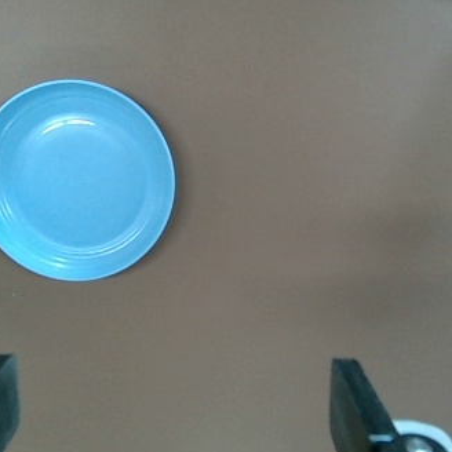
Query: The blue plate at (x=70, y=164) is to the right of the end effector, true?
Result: No
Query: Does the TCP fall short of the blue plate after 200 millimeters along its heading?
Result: Yes
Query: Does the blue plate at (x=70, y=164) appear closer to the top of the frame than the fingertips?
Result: Yes
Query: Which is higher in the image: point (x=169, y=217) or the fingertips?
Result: Point (x=169, y=217)
